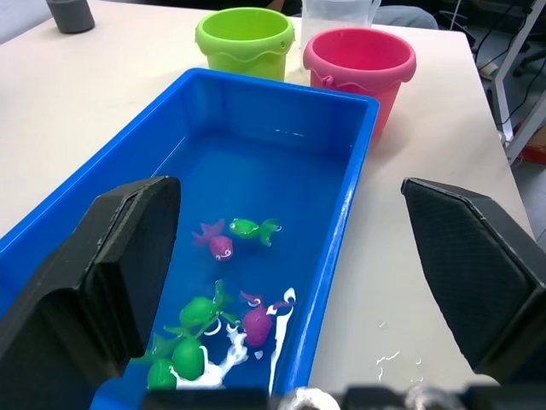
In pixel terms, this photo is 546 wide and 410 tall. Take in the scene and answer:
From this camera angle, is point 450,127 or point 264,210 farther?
point 450,127

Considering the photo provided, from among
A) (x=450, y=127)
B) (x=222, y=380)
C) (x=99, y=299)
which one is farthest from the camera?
(x=450, y=127)

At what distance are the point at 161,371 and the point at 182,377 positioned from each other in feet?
0.04

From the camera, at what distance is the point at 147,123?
0.938ft

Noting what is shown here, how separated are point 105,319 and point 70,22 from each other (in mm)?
723

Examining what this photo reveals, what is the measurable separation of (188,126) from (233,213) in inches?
4.51

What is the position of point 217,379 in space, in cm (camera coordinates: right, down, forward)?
(-3.3, 10.6, 20.0)

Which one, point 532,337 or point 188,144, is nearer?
point 532,337

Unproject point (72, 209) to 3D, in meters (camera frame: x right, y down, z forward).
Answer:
(-0.139, 0.004, 0.232)

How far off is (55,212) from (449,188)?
0.760ft

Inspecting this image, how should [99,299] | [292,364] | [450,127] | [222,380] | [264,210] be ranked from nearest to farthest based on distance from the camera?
[99,299] < [292,364] < [222,380] < [264,210] < [450,127]

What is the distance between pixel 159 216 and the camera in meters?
0.08

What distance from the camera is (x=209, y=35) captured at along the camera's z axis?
364mm

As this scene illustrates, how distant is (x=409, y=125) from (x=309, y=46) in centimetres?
15.6

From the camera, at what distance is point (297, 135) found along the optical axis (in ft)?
1.14

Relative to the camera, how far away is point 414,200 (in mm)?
96

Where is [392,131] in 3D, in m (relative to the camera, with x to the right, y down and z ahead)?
(0.141, -0.085, 0.395)

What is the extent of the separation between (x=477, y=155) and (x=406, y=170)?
0.301 ft

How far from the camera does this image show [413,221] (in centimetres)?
9.7

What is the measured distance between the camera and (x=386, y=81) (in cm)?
31.8

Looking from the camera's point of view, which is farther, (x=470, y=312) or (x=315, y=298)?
(x=315, y=298)

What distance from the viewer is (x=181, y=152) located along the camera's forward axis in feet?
1.12

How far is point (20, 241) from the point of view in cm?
20.2
